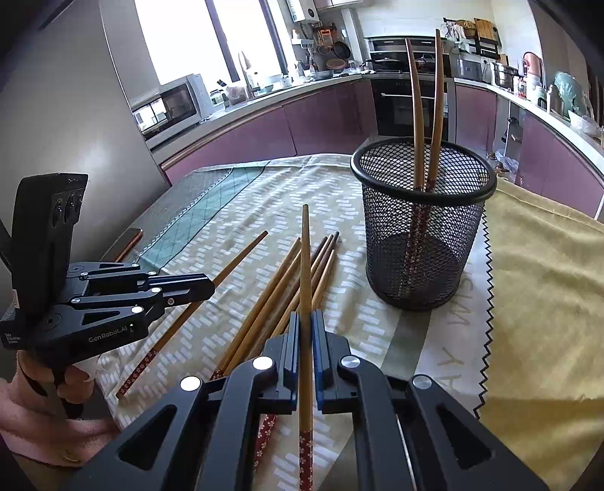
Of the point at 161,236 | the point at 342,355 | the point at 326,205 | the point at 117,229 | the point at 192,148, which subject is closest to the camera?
the point at 342,355

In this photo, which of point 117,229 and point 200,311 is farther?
point 117,229

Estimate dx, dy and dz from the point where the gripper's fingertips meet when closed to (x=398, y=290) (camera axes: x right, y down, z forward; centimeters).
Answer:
(6.5, -1.6, 2.3)

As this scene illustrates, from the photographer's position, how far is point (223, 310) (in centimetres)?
19.7

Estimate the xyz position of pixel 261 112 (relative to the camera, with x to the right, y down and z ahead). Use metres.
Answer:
(-0.194, -0.697, 0.911)

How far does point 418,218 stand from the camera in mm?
102

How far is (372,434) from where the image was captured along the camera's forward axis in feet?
0.153

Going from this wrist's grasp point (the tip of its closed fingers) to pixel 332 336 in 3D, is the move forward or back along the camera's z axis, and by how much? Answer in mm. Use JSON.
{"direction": "back", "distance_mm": 30}

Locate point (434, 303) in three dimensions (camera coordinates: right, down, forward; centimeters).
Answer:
(9.6, 3.1, 14.9)

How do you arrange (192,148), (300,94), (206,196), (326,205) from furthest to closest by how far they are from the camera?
(300,94)
(192,148)
(206,196)
(326,205)

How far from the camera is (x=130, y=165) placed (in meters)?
0.456

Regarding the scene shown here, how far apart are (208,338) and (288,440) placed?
10.9 centimetres

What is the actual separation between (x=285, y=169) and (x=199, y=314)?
0.268 m

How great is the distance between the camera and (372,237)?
144 millimetres

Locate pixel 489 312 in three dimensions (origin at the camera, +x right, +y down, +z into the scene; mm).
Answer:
(142, 39, 132)

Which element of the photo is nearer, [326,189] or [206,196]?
[326,189]

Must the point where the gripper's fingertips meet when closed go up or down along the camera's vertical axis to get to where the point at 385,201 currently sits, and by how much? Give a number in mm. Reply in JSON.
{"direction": "up", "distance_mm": 67}

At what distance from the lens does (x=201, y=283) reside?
0.547ft

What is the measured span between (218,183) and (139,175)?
31.1 centimetres

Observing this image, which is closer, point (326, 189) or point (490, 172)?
point (490, 172)

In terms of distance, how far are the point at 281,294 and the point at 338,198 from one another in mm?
146

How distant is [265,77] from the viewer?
4.609 ft

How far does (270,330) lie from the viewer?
6.75 inches

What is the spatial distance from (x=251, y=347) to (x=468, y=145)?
8.237 feet

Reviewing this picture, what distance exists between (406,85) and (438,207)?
2342 millimetres

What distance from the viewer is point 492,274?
15.1 cm

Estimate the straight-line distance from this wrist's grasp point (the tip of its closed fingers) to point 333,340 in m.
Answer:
0.035
